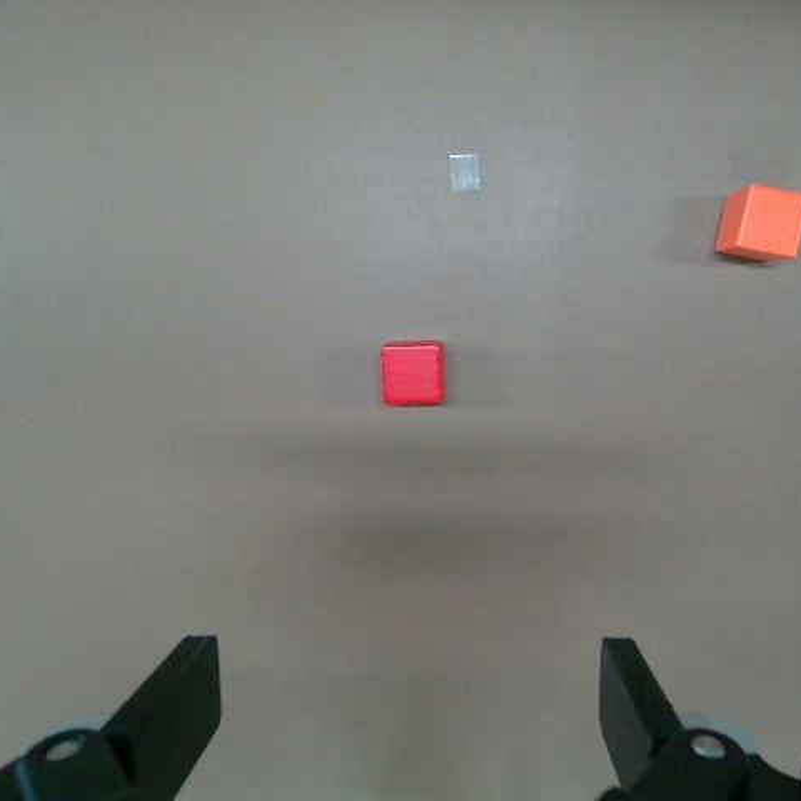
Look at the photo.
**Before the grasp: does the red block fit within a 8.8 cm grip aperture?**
yes

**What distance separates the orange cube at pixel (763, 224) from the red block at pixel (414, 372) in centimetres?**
30.0

